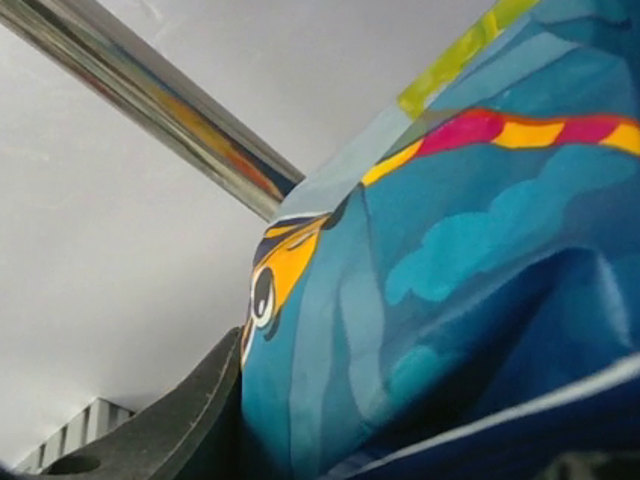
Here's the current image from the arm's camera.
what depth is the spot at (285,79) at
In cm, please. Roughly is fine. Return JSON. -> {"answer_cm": 35}
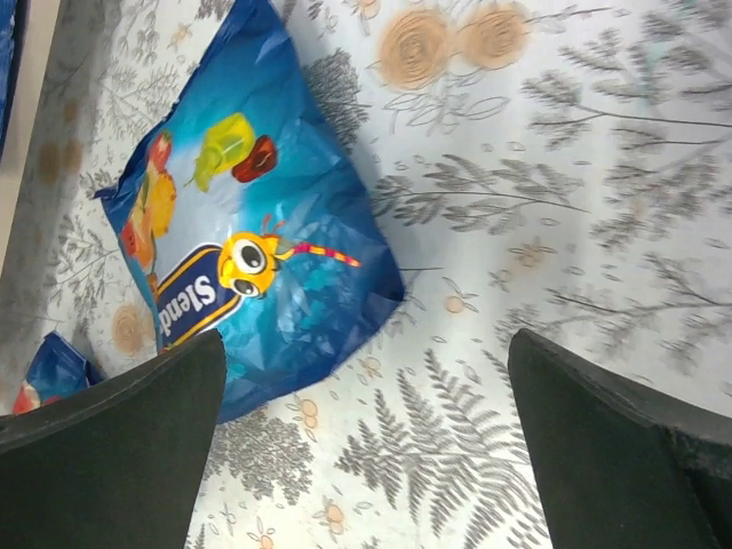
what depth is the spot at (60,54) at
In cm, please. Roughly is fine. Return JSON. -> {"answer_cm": 42}
